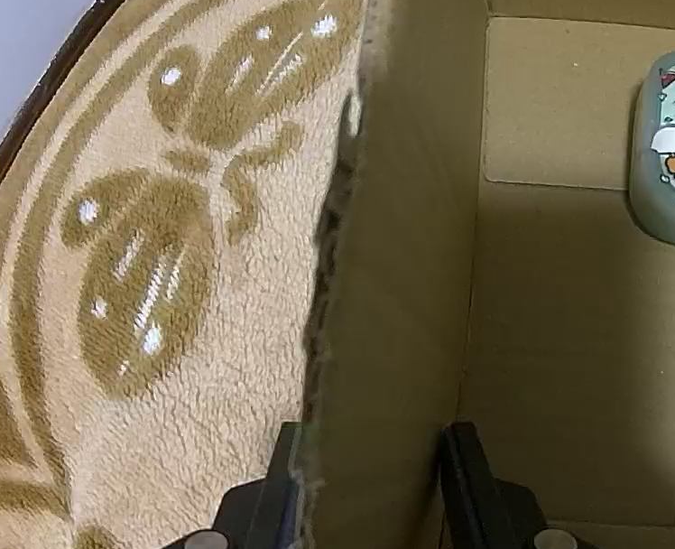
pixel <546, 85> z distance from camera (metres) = 0.168
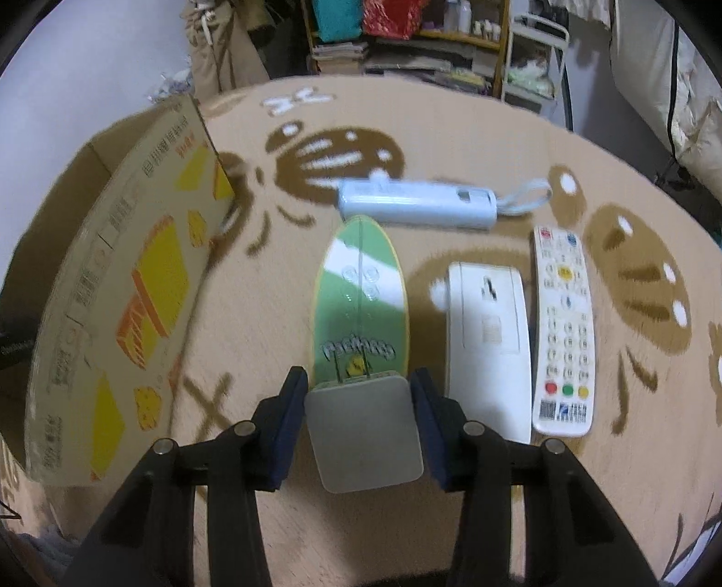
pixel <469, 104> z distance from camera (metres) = 0.289
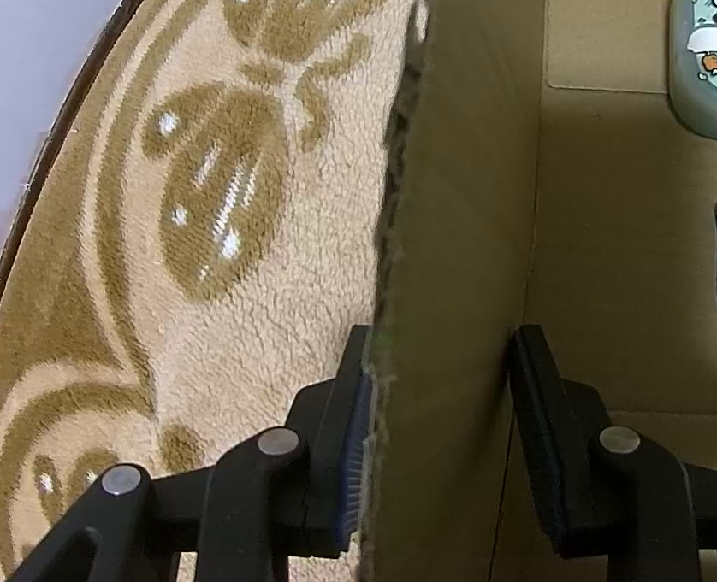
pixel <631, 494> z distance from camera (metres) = 0.066
